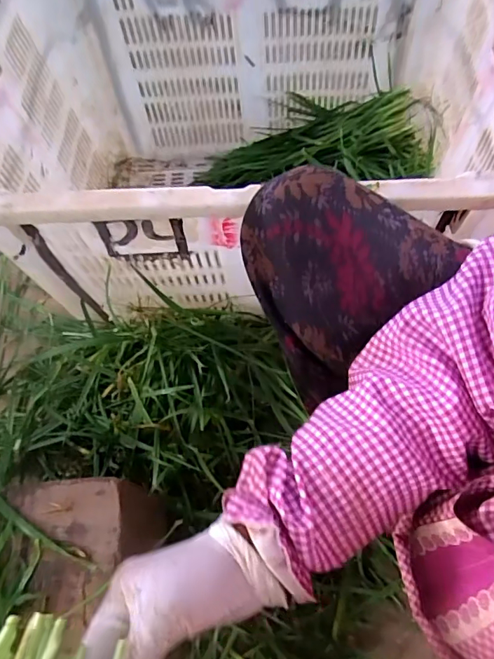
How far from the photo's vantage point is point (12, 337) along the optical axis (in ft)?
2.658

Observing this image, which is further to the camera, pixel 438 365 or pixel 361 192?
pixel 361 192

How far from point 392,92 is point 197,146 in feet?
1.212

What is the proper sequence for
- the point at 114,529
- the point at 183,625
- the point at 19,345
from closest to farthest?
the point at 183,625 → the point at 114,529 → the point at 19,345

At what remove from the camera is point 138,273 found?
1.967 ft

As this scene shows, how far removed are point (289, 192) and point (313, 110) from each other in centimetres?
59.7

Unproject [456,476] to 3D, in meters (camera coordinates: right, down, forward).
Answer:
(0.146, 0.102, 0.314)

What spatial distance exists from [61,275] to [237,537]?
0.477 metres

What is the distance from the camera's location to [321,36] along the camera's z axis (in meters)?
0.786

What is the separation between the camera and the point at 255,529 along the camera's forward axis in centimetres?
26.9

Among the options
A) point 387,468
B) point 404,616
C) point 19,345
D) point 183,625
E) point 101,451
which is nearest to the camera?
point 183,625

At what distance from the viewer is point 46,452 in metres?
0.712

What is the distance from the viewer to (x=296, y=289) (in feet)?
1.252

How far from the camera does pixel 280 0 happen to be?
731 mm

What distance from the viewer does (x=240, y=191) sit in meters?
0.455

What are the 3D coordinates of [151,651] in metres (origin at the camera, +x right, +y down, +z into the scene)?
(-0.050, 0.172, 0.243)

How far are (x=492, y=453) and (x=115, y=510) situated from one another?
362mm

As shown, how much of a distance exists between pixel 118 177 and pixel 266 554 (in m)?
0.825

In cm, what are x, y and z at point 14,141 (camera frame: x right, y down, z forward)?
(-31.5, -25.3, 67.1)

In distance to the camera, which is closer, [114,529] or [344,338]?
[344,338]

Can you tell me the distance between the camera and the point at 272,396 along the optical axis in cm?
65.9

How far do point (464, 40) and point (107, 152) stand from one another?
634 mm
